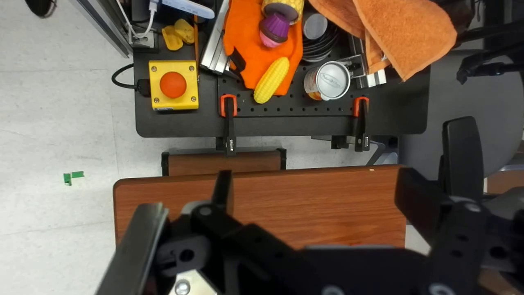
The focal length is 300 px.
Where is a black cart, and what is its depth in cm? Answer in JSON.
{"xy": [287, 127], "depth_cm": 58.9}
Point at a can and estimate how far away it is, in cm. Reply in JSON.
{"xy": [327, 80], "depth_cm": 52.9}
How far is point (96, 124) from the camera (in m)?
1.180
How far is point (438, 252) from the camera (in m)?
0.086
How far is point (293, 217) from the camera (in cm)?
61.1
